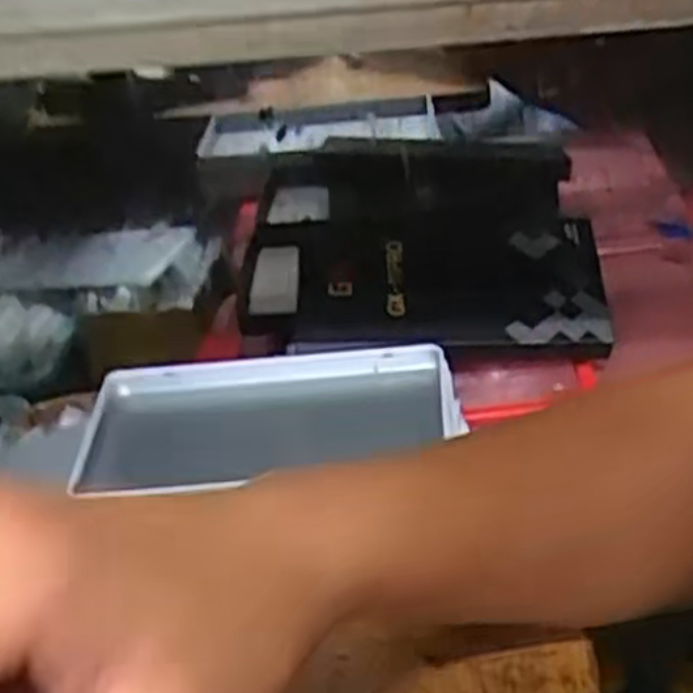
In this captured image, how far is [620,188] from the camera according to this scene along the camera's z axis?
27.08 inches

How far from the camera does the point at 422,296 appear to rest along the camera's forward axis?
544 mm

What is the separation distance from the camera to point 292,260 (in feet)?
2.062

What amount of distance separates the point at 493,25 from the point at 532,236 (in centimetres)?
23.9

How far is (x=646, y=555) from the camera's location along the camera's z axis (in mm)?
328

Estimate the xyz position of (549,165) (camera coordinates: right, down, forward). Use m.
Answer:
(0.129, -0.112, 0.637)

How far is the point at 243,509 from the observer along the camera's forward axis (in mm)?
244

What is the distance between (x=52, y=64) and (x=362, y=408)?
24.8 cm

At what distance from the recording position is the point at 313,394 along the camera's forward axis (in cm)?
53.6

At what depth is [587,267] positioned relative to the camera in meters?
0.553

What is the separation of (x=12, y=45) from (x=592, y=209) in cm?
41.3

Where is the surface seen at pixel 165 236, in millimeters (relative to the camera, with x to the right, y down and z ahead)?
(-135, -81, 789)

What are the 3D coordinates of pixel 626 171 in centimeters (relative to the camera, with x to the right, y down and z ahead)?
(20.0, -12.2, 71.3)

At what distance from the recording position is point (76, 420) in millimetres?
626

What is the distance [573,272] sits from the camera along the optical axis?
0.549m
